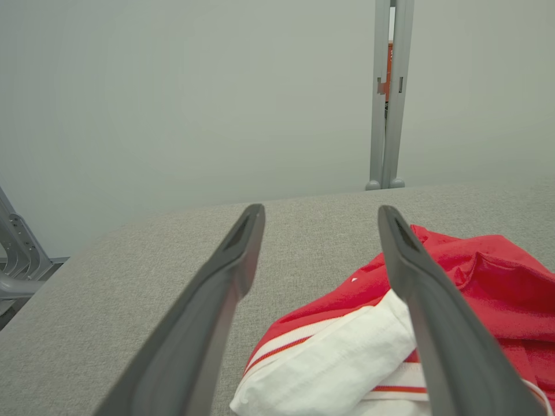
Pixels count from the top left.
### How far apart, point to point, are the point at (105, 345) and the garment located at (521, 301)? Answer in cm.
34.3cm

### Compared with the garment located at (521, 301), is the point at (3, 33) closer to the camera?
no

### Next, the distance between the point at (3, 33) and the point at (497, 197). Answer in cm.
97.7cm

### How much distance separates the camera from the point at (165, 161)? Answer in cm.
74.1cm

### How far does the camera sit from the point at (105, 345)? Answer in cm.
26.6cm

### Can you see whether the point at (497, 197) or the point at (249, 311) is farther from the camera?
the point at (497, 197)

### Quick one: depth of the point at (443, 42)? Answer in cm.
56.0cm

### depth from camera for the point at (302, 28)
Answer in cm.
57.0cm

